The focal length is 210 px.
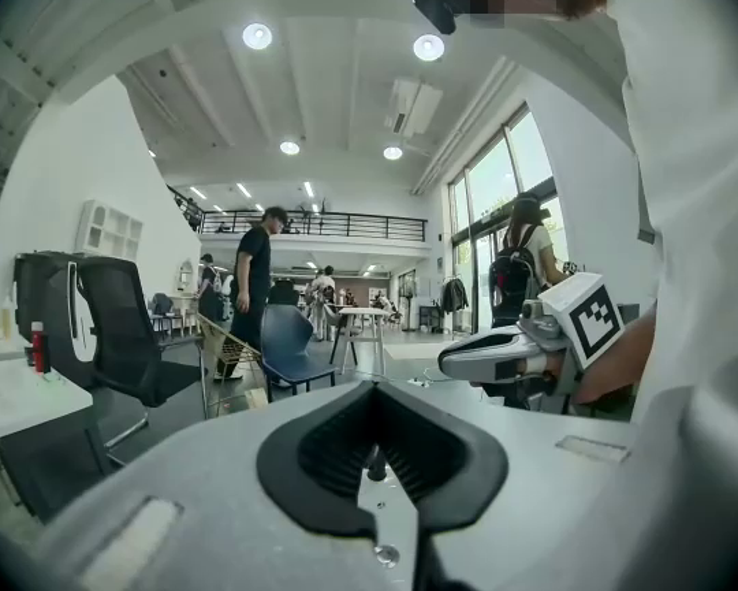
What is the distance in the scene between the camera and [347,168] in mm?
5319

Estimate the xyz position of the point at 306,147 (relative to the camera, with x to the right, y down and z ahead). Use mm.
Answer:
(-1786, -4211, 4888)

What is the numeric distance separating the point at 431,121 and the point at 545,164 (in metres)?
2.931

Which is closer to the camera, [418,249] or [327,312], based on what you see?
[327,312]

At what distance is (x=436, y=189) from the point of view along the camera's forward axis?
5.447m

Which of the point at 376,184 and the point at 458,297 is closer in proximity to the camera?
the point at 458,297

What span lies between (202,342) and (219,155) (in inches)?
260.08

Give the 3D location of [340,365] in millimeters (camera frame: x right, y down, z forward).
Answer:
(-349, 887, 2511)

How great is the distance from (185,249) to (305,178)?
143.18 inches

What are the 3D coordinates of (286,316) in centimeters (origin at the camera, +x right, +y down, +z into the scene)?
(-63.4, 16.8, 151.6)

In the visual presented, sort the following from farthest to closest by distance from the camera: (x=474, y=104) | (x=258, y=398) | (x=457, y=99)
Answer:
(x=457, y=99)
(x=474, y=104)
(x=258, y=398)

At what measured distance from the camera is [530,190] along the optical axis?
2601mm

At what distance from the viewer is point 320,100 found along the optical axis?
3.633 m

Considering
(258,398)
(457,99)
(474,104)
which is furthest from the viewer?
(457,99)

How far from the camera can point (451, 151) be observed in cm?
418.3

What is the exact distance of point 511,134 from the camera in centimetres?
281.5

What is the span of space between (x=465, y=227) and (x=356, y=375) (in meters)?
4.425

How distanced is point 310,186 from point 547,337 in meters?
6.679

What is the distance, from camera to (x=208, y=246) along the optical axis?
4.774m

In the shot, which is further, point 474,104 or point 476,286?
point 476,286

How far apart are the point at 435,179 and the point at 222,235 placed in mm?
6393

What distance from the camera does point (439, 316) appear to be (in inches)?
212.45

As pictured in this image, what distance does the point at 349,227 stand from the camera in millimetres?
6009
